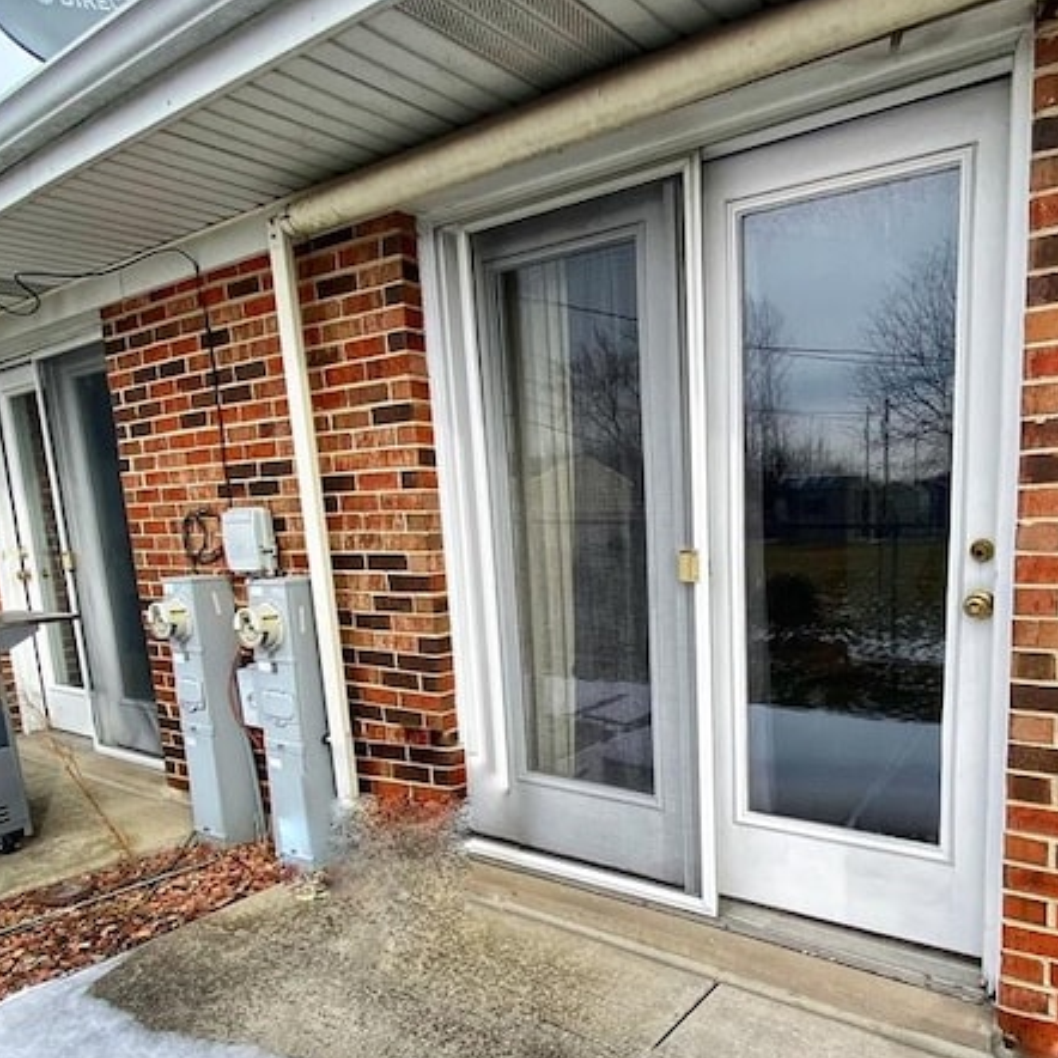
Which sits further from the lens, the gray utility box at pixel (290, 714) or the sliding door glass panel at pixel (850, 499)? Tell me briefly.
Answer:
Probably the gray utility box.
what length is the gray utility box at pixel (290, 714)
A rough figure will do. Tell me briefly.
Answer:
Roughly 3 feet at its longest.
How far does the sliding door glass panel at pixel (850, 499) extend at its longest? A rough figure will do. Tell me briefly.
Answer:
close to 5 feet
